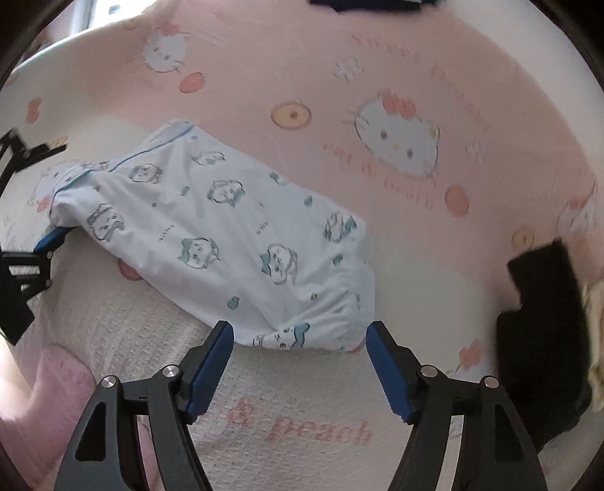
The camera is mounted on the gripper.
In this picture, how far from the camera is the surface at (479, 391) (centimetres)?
Roughly 5.7 cm.
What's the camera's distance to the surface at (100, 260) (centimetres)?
The camera is 17.2 cm from the surface at (100, 260).
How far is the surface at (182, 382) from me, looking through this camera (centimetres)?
Its depth is about 6.5 cm.
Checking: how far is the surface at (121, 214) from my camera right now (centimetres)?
Somewhere near 15.3 cm.
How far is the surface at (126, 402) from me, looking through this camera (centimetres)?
5.3 cm.
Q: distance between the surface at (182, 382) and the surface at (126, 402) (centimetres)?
About 2.5 cm apart.
